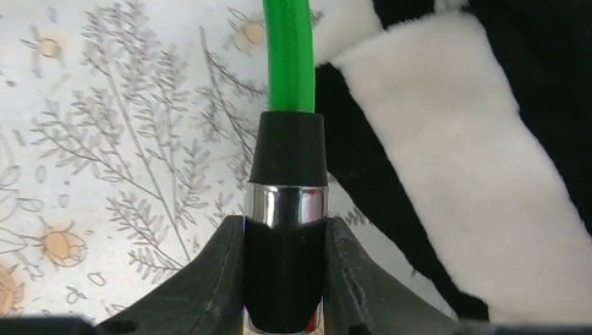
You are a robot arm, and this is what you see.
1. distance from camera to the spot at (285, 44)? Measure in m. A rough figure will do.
Approx. 0.14 metres.
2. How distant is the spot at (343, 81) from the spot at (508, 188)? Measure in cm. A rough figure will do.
Approx. 8 centimetres.
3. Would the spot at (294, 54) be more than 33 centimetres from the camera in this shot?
No.
